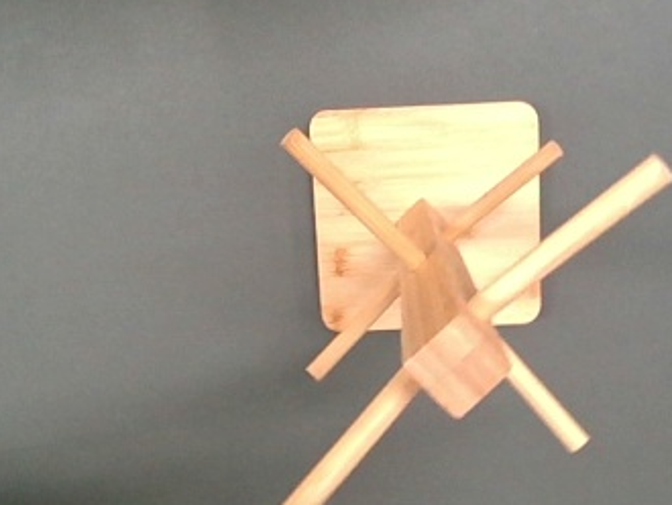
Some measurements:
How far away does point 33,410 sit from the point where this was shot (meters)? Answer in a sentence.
Seen from the camera, point 33,410 lies at a depth of 0.626 m.
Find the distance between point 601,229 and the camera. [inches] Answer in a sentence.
From the viewpoint of this photo, point 601,229 is 9.5 in away.
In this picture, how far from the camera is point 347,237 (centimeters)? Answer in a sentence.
Seen from the camera, point 347,237 lies at a depth of 57.6 cm.
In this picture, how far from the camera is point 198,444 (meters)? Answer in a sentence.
The depth of point 198,444 is 0.621 m.
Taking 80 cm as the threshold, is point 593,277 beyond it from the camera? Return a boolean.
false
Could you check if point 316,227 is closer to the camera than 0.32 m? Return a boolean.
false
